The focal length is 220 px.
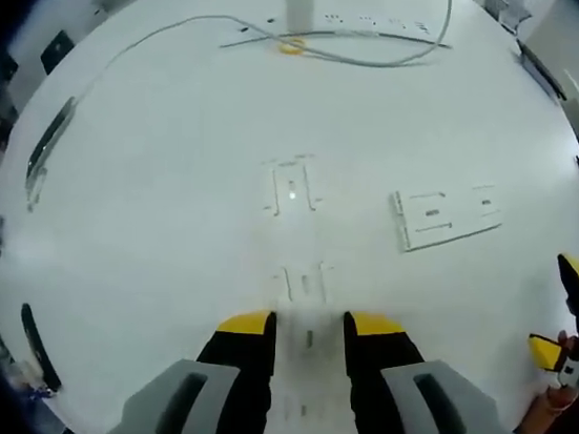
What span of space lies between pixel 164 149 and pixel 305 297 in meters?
0.177

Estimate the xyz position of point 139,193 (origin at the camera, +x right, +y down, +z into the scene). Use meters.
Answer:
(-0.140, -0.022, 0.170)

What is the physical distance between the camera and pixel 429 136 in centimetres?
15.3

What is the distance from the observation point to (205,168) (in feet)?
0.552

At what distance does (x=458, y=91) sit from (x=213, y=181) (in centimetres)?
26.6

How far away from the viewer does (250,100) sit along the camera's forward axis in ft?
0.581

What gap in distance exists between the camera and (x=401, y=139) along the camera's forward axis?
0.155 meters

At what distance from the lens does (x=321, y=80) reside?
0.570ft

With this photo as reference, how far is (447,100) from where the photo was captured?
159 millimetres

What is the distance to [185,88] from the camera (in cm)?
19.1

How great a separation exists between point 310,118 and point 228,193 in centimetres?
8.7

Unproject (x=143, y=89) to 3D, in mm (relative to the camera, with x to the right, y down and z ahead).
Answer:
(-191, -163, 203)

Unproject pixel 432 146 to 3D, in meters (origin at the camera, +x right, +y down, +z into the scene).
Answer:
(0.118, -0.060, 0.151)

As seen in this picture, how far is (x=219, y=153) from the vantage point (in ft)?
0.556

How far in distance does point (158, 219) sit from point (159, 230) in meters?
0.010

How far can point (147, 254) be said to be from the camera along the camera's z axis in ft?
0.512

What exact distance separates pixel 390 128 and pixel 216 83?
0.560 feet

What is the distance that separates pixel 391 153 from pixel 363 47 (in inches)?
5.55

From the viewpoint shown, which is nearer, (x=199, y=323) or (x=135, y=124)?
(x=199, y=323)
